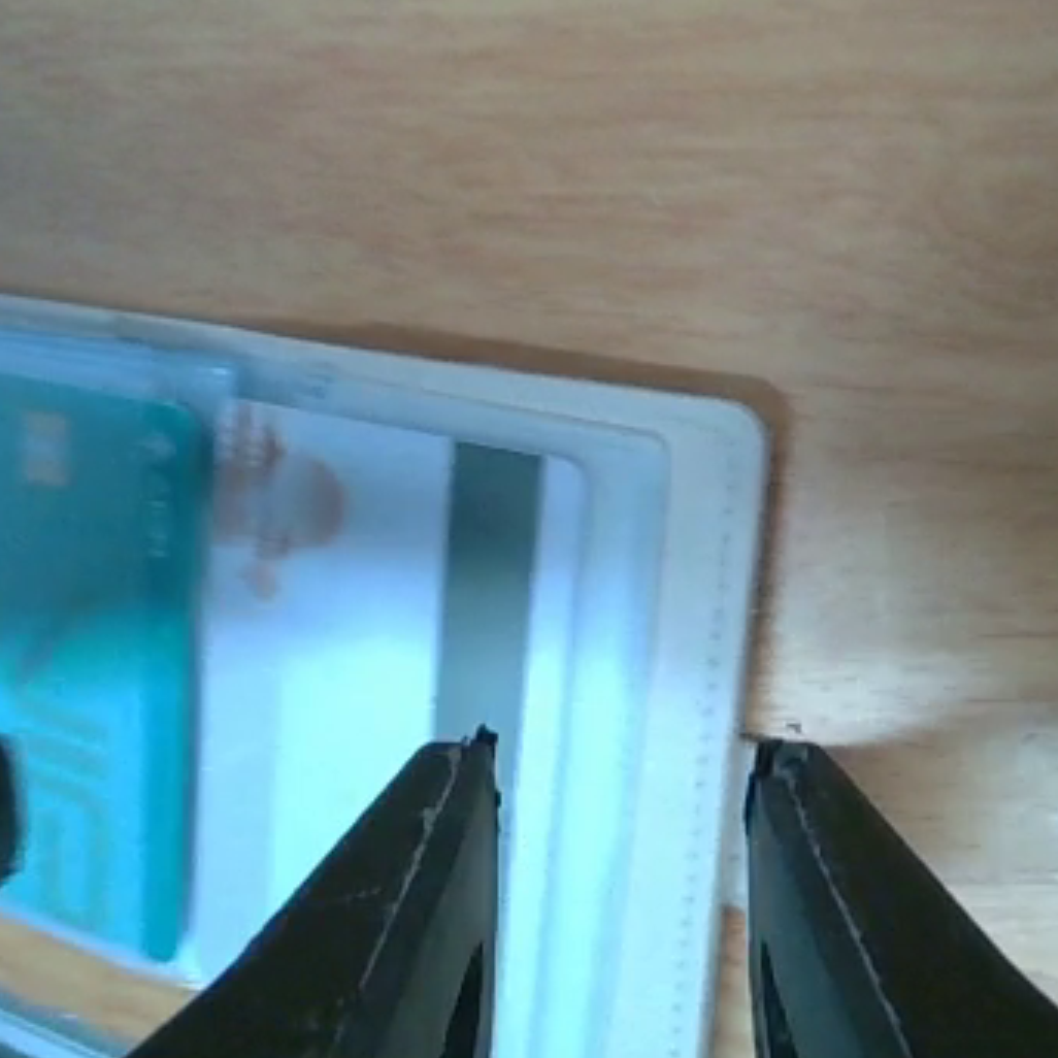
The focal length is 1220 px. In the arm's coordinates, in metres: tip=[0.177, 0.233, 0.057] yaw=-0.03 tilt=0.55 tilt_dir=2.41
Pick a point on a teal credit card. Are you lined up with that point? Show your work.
Teal credit card: at (54, 496)
Going straight down, the gripper lands at: (812, 625)
Error right in the image: about -0.111 m
Error up in the image: about 0.008 m
Image right, in the arm's axes = (cos(yaw), sin(yaw)) = (cos(-0.03), sin(-0.03)) = (1.000, -0.030)
Image up, in the arm's axes = (-sin(yaw), cos(yaw)) = (0.030, 1.000)
Move = error right * image right + error up * image up = -0.111 * (1.000, -0.030) + 0.008 * (0.030, 1.000) = (-0.111, 0.011) m
Goal = tip + move = (0.177, 0.233) + (-0.111, 0.011) = (0.066, 0.244) m
Length of the move = sqrt((-0.111)^2 + 0.011^2) = 0.112 m
Lined up (within 0.02 m)? 0.112 >= 0.02, so no
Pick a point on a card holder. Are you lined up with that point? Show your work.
Card holder: at (211, 564)
Going straight down, the gripper lands at: (812, 625)
Error right in the image: about -0.083 m
Error up in the image: about 0.001 m
Image right, in the arm's axes = (cos(yaw), sin(yaw)) = (cos(-0.03), sin(-0.03)) = (1.000, -0.030)
Image up, in the arm's axes = (-sin(yaw), cos(yaw)) = (0.030, 1.000)
Move = error right * image right + error up * image up = -0.083 * (1.000, -0.030) + 0.001 * (0.030, 1.000) = (-0.083, 0.003) m
Goal = tip + move = (0.177, 0.233) + (-0.083, 0.003) = (0.094, 0.236) m
Length of the move = sqrt((-0.083)^2 + 0.003^2) = 0.083 m
Lined up (within 0.02 m)? 0.083 >= 0.02, so no
